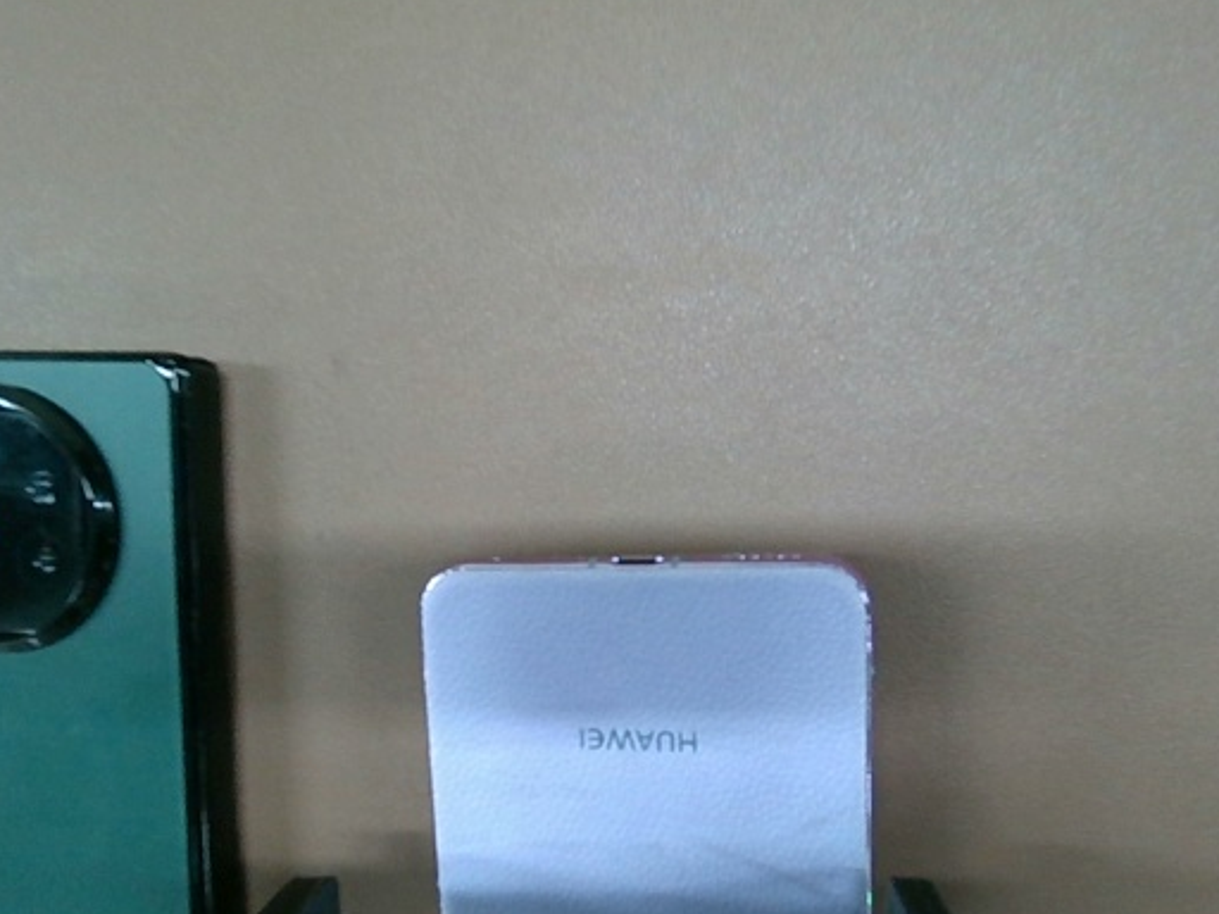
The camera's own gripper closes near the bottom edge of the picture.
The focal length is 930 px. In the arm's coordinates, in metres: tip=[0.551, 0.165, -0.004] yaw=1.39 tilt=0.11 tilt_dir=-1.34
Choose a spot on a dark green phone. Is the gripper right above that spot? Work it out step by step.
Dark green phone: pixel (46, 710)
Going straight down, the gripper lands at: (613, 899)
Error right in the image ~ -0.102 m
Error up in the image ~ 0.034 m
Image right, in the arm's axes = (cos(yaw), sin(yaw)) = (cos(1.39), sin(1.39)) = (0.180, 0.984)
Image up, in the arm's axes = (-sin(yaw), cos(yaw)) = (-0.984, 0.180)
Move = error right * image right + error up * image up = -0.102 * (0.180, 0.984) + 0.034 * (-0.984, 0.180) = (-0.052, -0.094) m
Target = tip + move = (0.551, 0.165) + (-0.052, -0.094) = (0.499, 0.071) m
Distance to move = sqrt((-0.052)**2 + (-0.094)**2) = 0.107 m
Lined up (within 0.02 m)? 0.107 >= 0.02, so no
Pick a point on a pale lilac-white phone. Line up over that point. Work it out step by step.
Pale lilac-white phone: pixel (646, 803)
Going straight down, the gripper lands at: (613, 899)
Error right in the image ~ 0.007 m
Error up in the image ~ 0.021 m
Image right, in the arm's axes = (cos(yaw), sin(yaw)) = (cos(1.39), sin(1.39)) = (0.180, 0.984)
Image up, in the arm's axes = (-sin(yaw), cos(yaw)) = (-0.984, 0.180)
Move = error right * image right + error up * image up = 0.007 * (0.180, 0.984) + 0.021 * (-0.984, 0.180) = (-0.019, 0.011) m
Target = tip + move = (0.551, 0.165) + (-0.019, 0.011) = (0.532, 0.176) m
Distance to move = sqrt((-0.019)**2 + 0.011**2) = 0.022 m
Lined up already (within 0.02 m)? 0.022 >= 0.02, so no
